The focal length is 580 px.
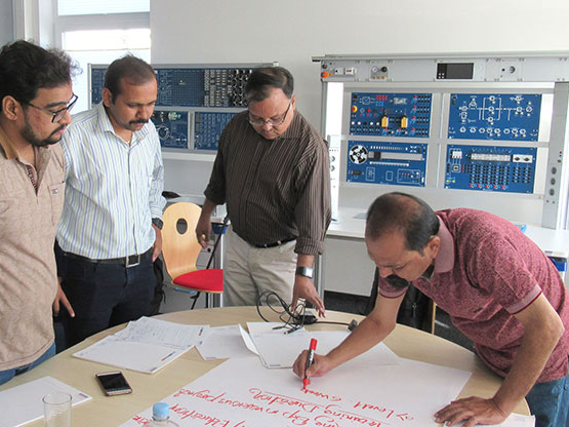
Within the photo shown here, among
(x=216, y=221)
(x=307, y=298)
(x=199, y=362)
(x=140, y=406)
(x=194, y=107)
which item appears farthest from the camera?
(x=194, y=107)

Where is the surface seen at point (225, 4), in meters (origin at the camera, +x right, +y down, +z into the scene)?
(-0.48, -1.66, 4.62)

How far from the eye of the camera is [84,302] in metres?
2.01

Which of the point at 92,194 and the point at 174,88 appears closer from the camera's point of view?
the point at 92,194

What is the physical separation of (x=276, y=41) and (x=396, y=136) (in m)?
1.25

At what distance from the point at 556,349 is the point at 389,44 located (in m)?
3.20

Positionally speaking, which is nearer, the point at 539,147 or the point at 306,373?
the point at 306,373

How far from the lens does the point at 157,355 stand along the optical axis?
1.59 metres

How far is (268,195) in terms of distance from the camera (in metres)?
2.22

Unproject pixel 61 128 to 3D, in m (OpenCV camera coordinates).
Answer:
(-0.57, -0.22, 1.46)

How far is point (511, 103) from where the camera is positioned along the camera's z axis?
3.83 meters

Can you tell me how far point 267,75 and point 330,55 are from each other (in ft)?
6.75

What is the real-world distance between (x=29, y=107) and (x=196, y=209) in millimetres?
2282

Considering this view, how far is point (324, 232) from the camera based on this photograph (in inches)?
86.3

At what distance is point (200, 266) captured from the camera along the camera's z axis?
3.96 metres

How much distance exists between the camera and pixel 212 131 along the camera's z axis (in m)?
4.54

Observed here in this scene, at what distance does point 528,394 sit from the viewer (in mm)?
1551

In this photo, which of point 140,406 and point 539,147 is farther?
point 539,147

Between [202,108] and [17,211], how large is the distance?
3212 millimetres

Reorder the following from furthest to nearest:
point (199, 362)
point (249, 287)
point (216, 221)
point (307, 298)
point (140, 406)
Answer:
point (216, 221) → point (249, 287) → point (307, 298) → point (199, 362) → point (140, 406)

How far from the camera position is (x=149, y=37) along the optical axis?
512cm

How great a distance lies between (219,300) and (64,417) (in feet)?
7.70

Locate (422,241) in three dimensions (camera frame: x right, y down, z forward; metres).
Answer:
(0.31, 0.06, 1.33)
